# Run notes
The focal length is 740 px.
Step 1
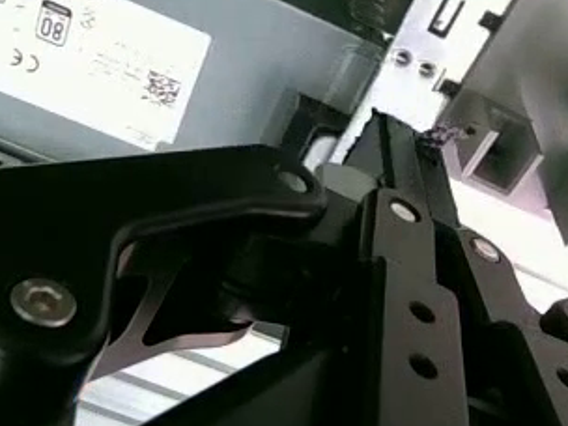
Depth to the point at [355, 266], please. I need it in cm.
10.6 centimetres
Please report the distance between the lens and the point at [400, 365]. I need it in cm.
8.1 centimetres
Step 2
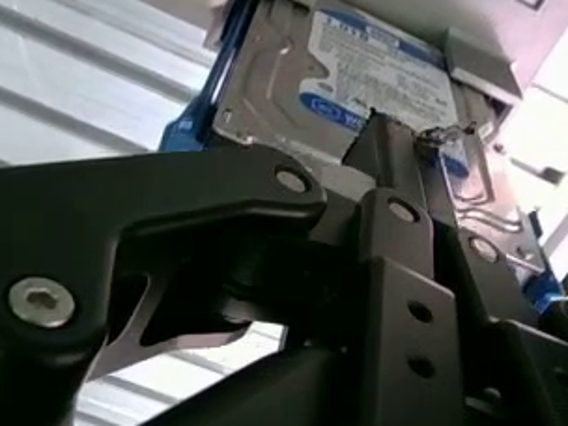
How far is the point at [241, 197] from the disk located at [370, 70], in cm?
17.0 centimetres
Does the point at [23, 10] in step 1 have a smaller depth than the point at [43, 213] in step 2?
no
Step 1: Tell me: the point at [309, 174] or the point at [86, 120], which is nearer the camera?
the point at [309, 174]
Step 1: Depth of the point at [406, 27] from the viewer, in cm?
18.6 centimetres
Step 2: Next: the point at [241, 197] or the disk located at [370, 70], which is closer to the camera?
the point at [241, 197]
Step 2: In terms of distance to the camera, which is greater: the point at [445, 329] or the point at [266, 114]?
the point at [266, 114]
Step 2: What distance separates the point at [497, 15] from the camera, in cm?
31.1 centimetres
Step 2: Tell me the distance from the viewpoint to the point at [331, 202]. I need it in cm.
12.3 centimetres
